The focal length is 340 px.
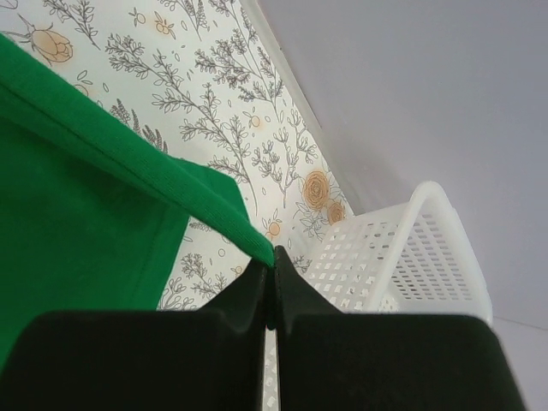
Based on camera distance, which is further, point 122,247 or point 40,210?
point 122,247

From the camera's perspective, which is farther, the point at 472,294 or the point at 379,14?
the point at 472,294

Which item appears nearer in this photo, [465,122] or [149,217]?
[149,217]

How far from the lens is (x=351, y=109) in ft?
1.037

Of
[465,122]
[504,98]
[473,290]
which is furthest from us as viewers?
[473,290]

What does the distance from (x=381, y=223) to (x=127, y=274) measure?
19.6 centimetres

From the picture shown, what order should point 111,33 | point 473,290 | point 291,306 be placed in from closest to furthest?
point 291,306
point 111,33
point 473,290

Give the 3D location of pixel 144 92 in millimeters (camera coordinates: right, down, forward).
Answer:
(-84, -76, 217)

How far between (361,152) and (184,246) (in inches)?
8.18

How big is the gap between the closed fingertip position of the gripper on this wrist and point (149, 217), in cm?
10.9

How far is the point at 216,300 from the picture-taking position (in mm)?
88

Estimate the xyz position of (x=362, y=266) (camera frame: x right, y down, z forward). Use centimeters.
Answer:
(6.8, 4.4, 25.8)

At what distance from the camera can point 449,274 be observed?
0.366m

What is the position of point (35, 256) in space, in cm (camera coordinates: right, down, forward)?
(-13.0, 2.6, 18.0)

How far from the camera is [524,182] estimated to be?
0.274 m

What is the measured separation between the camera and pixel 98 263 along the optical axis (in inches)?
7.93

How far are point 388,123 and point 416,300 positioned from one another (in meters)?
0.247

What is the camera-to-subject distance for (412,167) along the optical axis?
0.328m

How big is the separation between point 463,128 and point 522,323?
29.8cm

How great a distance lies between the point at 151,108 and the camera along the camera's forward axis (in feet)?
0.725

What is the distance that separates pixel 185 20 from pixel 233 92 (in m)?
0.059

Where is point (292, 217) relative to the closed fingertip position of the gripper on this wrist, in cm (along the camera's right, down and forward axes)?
(1.8, -1.1, 16.5)

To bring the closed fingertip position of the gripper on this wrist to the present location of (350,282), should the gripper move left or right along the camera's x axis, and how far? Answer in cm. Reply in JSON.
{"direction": "right", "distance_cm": 5.9}

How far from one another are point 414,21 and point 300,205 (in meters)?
0.172

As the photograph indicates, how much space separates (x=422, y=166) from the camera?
320 millimetres

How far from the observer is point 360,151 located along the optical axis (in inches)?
13.77

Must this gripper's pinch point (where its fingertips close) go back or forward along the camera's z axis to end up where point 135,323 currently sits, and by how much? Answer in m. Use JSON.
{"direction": "back", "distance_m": 0.116}
